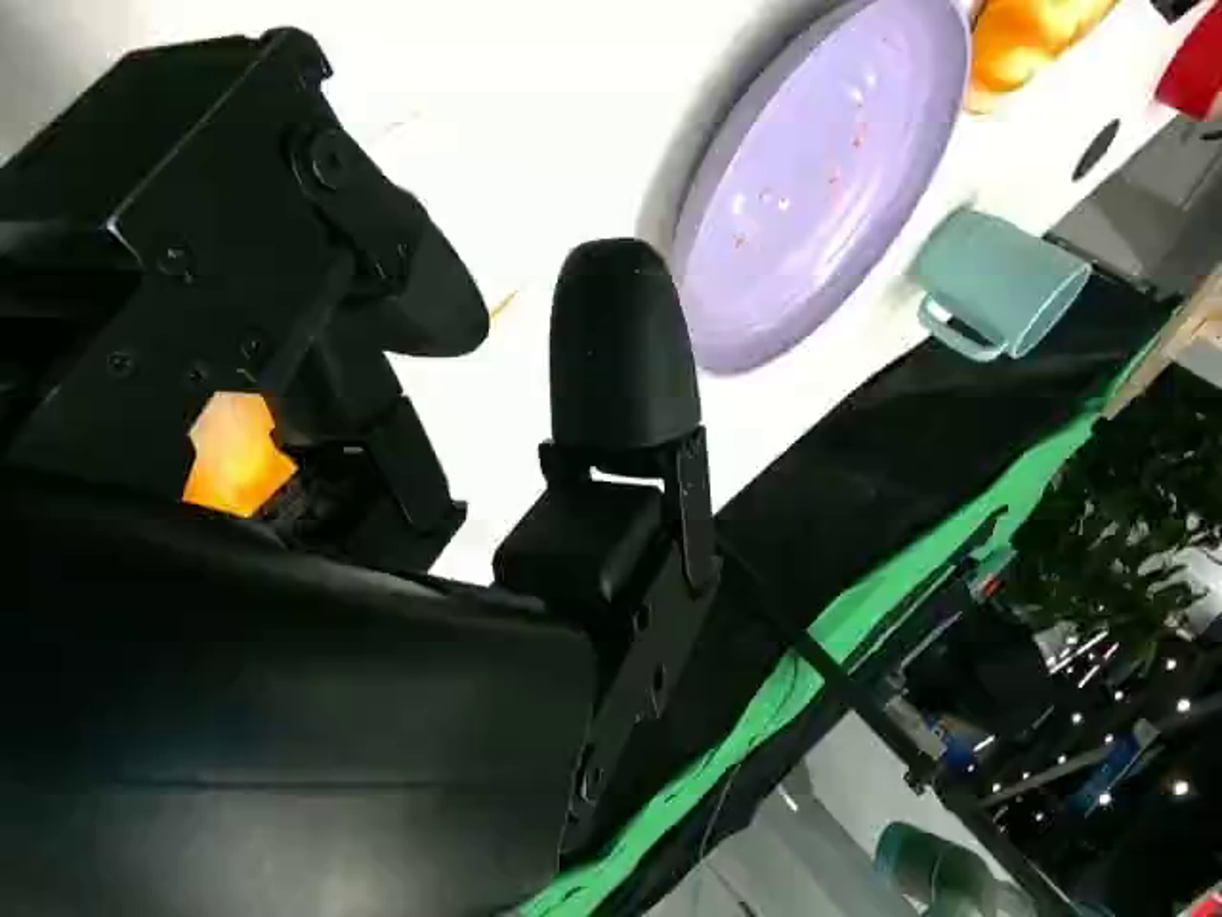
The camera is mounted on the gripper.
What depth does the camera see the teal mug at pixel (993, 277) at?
Approximately 50.8 cm.
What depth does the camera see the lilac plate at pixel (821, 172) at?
Approximately 37.2 cm.
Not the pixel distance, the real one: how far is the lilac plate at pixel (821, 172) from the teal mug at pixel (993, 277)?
Looks like 20.7 cm.
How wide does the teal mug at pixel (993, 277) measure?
Just about 11.3 cm.
